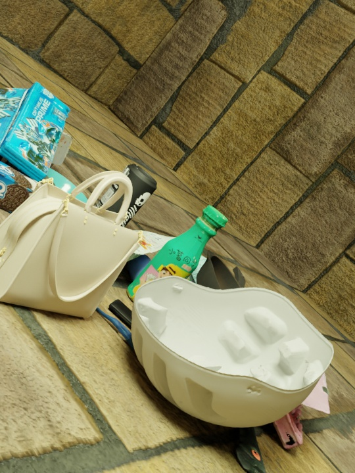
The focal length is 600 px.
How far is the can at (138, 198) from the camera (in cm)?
131.0
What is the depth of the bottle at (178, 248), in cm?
103.3
